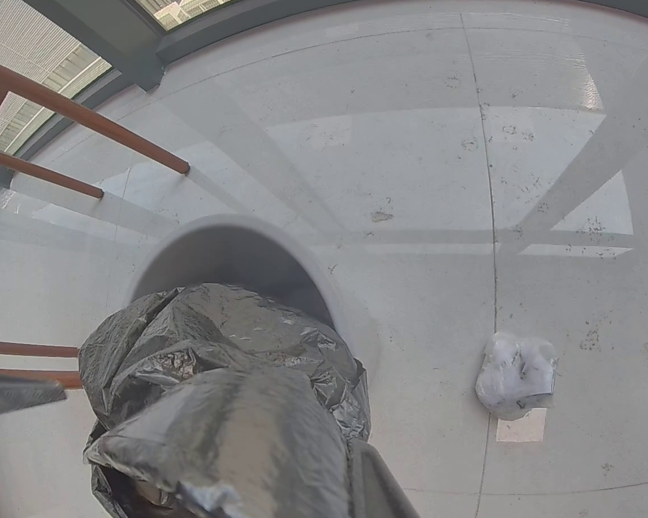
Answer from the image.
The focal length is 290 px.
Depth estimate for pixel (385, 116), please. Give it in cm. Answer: 46.7 centimeters
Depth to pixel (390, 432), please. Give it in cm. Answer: 36.3 centimeters
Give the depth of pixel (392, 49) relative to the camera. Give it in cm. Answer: 49.4 centimeters
